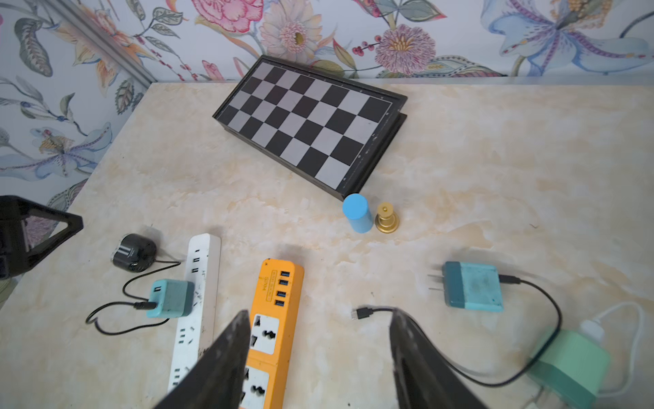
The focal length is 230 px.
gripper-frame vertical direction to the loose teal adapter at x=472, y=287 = Down
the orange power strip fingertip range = 19.8 cm
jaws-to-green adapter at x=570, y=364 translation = Right by 18.8 cm, down by 9.5 cm, forward by 4.0 cm
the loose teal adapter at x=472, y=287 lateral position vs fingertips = Right by 14.7 cm
